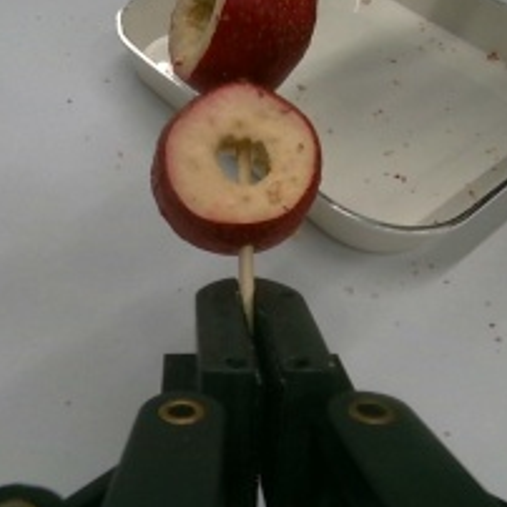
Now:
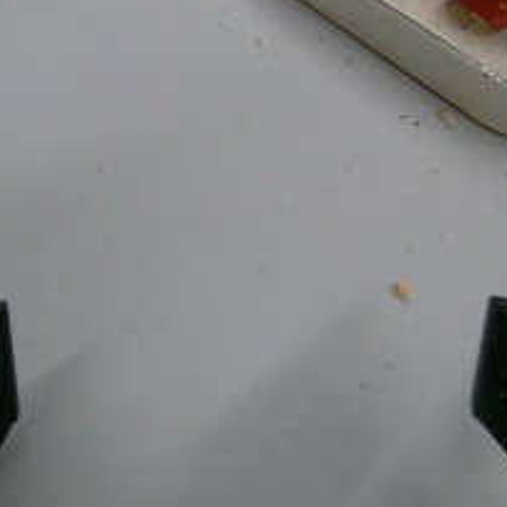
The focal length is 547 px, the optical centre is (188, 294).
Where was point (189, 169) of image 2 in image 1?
[24, 294]
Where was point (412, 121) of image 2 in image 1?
hidden
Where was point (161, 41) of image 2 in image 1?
[27, 159]
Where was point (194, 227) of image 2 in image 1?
[15, 356]
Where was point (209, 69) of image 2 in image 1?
[67, 186]
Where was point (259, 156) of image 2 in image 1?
[96, 279]
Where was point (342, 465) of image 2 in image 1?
out of view
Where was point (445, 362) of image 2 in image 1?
hidden
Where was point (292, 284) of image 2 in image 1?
[99, 416]
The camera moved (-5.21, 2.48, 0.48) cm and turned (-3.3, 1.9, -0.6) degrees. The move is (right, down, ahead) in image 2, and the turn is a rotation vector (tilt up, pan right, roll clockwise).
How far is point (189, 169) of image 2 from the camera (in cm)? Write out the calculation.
In image 1: (24, 294)
Lens distortion: small
With the camera's turn undone = (24, 294) rotated by (3.3, -1.9, 0.6) degrees = (4, 260)
Shift in x = 4 - 189 = -185 px
Pixels from centre = 4 - 188 = -184 px
Depth = (focal length * move right - pixels from centre * move ahead) / shift = (547 * (-5.21) - (-184) * 0.48) / (-185) = (-2849.87 - (-88.32)) / (-185) = -2761.55 / (-185) = 14.9 cm
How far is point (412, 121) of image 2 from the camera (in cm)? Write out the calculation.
In image 1: hidden, so can't triangulate
Depth ~ 16.8 cm
